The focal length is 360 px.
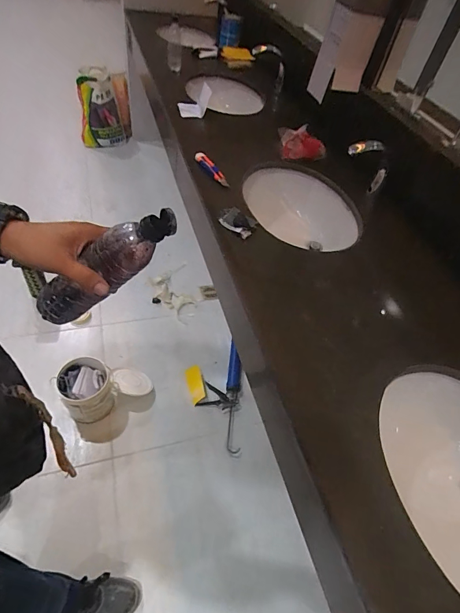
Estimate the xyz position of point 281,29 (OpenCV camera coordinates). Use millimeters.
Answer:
(223, -1207, 1550)

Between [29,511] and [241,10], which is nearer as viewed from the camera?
[29,511]

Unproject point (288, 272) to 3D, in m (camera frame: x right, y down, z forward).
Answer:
(0.143, -0.083, 0.876)

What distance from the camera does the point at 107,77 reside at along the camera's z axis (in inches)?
90.67

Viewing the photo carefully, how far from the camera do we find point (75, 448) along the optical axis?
1.325 metres

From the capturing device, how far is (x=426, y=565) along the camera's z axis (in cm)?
50.8

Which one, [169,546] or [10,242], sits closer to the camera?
[10,242]

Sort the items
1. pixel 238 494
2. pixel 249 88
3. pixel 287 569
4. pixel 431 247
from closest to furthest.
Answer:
pixel 431 247
pixel 287 569
pixel 238 494
pixel 249 88

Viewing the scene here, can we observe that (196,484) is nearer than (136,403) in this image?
Yes

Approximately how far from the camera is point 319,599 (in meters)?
1.045

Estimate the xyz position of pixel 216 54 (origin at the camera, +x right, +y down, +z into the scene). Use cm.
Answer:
(-6.4, -123.5, 174.3)

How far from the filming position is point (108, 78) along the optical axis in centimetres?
230.9

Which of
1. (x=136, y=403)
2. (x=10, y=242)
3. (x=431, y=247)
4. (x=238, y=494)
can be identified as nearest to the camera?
(x=10, y=242)

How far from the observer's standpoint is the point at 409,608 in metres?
0.505

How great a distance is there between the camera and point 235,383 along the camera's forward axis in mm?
1554

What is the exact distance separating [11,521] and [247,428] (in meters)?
0.846

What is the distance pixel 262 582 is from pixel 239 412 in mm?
560

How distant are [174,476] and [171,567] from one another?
0.268 m

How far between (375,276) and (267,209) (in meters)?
0.563

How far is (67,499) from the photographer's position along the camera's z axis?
1.207 m

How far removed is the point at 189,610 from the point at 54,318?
1.104 m

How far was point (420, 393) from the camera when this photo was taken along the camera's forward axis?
801mm

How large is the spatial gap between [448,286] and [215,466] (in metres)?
0.988
